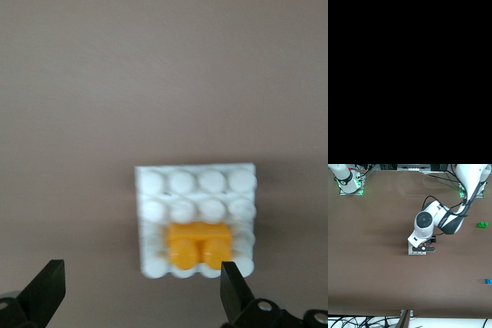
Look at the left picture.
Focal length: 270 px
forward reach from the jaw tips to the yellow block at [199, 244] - 3.8 in.
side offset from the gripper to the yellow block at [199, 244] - 1.9 in to the right.
